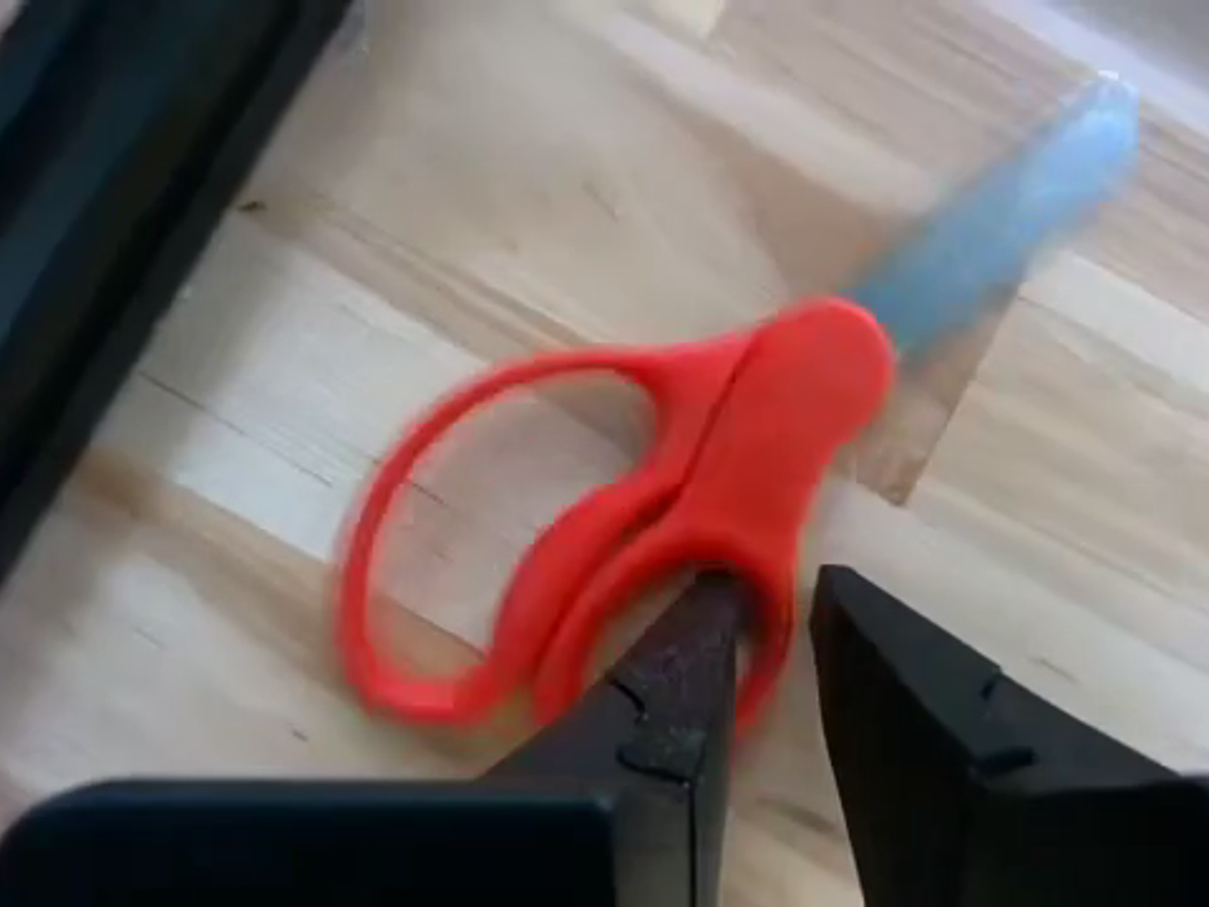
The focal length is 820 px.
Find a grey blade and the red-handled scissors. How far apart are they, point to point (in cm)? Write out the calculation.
Grey blade: at (950, 273), depth: about 10.6 cm
Red-handled scissors: at (771, 391), depth: about 9.6 cm
Offset in the image plane: about 2.9 cm
Depth offset = 10.6 - 9.6 = 1.0 cm
Straight-line distance = sqrt(offset in the image plane^2 + depth offset^2) = sqrt(2.9^2 + 1.0^2) = 3.1 cm
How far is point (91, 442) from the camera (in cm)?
10.4
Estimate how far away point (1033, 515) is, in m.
0.107
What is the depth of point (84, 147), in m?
0.097
